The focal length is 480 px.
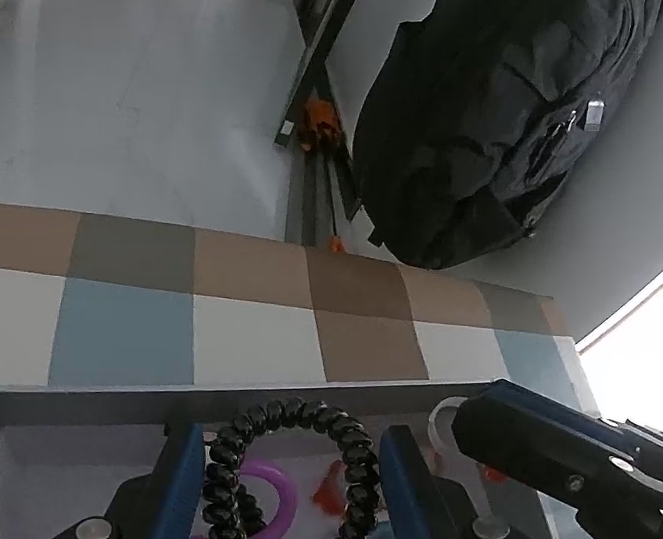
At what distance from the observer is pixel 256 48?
1464mm

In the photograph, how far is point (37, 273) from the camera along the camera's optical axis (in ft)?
0.64

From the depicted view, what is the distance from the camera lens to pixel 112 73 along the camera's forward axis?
3.503ft

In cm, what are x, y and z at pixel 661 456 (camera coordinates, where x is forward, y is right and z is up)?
(12.8, 11.6, -6.0)

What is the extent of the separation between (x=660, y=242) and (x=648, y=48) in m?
0.20

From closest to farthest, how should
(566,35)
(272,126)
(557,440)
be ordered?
(557,440) → (566,35) → (272,126)

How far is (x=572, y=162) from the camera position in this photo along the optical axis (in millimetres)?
437

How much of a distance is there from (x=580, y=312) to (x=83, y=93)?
1.09 metres

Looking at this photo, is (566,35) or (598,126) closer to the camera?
(566,35)

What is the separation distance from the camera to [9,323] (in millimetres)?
172

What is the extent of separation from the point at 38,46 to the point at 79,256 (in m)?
1.23

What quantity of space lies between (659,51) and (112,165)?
899 mm

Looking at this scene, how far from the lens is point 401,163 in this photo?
505mm

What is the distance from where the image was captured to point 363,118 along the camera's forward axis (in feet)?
1.97

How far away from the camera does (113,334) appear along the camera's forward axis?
0.19m

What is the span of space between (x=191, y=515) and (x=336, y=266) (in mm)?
201

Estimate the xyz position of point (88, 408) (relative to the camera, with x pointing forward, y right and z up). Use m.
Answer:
(0.121, -0.069, -0.039)

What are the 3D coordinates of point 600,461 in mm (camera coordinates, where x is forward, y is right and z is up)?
(101, 70, -46)

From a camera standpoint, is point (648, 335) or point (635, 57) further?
point (648, 335)

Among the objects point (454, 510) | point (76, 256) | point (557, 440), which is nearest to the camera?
point (454, 510)

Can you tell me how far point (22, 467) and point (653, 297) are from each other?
49.3 cm

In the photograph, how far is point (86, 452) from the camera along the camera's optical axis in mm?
141

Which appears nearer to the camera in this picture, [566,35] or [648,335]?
[566,35]
